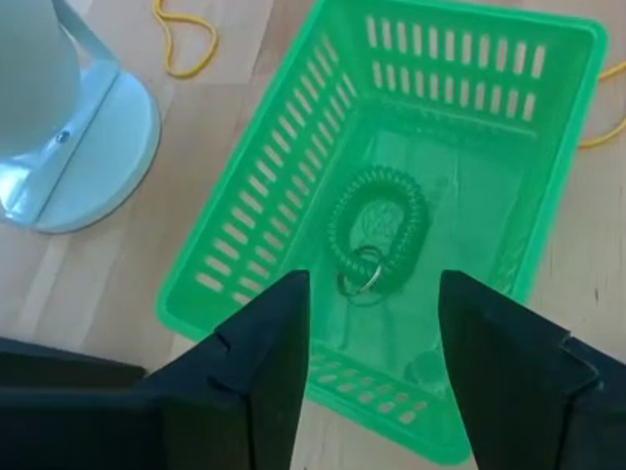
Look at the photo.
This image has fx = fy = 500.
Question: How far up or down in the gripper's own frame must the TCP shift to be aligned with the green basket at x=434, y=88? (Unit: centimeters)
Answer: 2.8 up

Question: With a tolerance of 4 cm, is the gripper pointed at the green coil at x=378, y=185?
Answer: yep

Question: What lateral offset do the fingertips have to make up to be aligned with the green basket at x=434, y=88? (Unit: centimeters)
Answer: 3.8 right

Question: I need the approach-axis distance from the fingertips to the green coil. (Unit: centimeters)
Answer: 11.8

